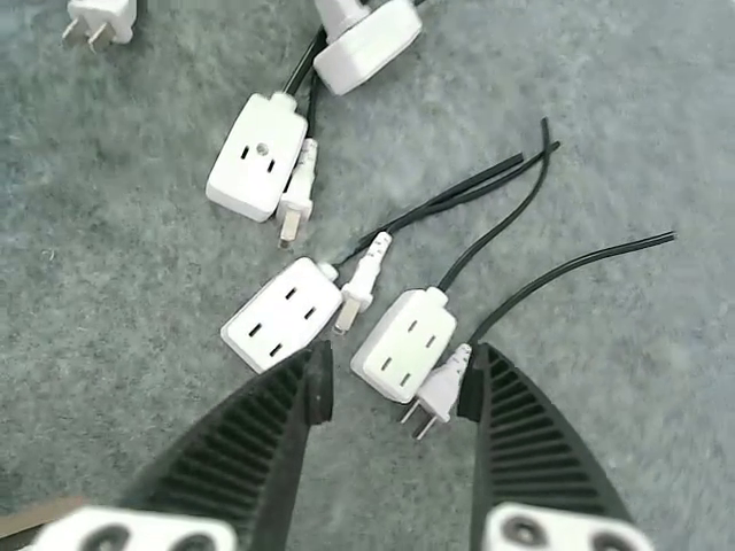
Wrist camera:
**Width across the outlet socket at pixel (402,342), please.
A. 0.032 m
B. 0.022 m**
A.

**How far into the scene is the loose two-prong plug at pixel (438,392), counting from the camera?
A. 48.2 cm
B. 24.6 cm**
B.

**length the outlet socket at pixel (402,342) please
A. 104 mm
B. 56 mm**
B.

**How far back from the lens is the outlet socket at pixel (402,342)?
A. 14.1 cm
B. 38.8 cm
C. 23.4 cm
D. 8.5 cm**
C.

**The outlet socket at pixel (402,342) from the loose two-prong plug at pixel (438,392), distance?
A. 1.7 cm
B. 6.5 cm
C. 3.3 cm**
C.

